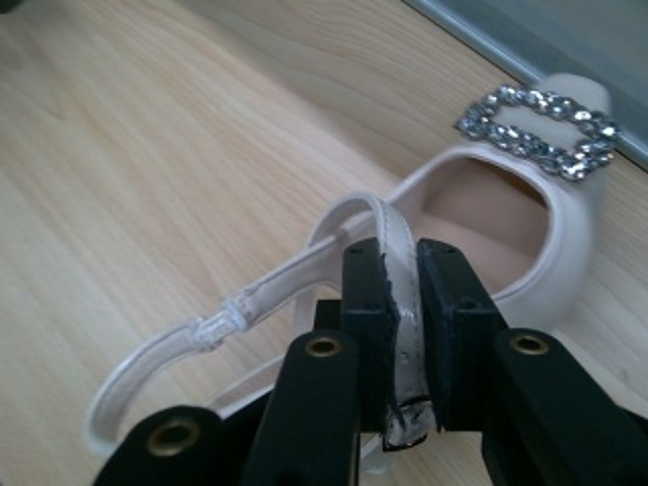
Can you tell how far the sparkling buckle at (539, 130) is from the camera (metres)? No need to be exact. 0.16 m
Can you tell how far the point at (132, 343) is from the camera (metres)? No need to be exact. 0.21 m
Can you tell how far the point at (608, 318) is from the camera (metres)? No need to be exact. 0.18 m
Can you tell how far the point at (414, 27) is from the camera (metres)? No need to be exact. 0.24 m
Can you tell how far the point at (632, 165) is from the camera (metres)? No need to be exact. 0.20 m
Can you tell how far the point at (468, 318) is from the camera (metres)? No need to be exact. 0.07 m
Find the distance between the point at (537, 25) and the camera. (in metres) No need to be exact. 0.23 m
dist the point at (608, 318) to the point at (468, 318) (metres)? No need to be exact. 0.15 m
